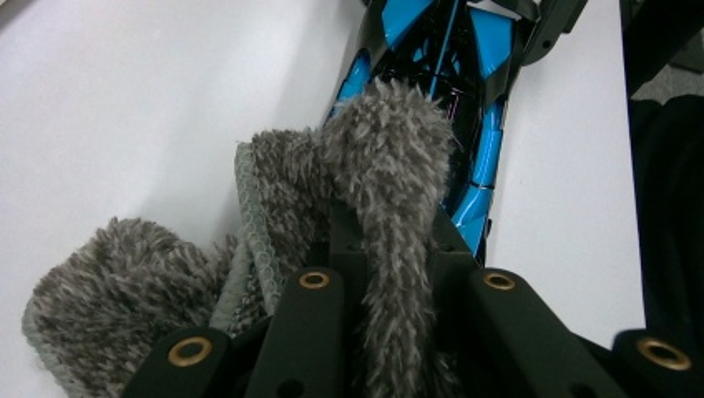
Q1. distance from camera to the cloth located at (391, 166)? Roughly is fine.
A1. The camera is 0.08 metres from the cloth located at (391, 166).

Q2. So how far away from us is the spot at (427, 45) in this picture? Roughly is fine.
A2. Close to 0.14 metres.

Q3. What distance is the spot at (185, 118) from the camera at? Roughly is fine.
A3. Approximately 0.15 metres.

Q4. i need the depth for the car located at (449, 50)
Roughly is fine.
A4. 0.14 metres, roughly.

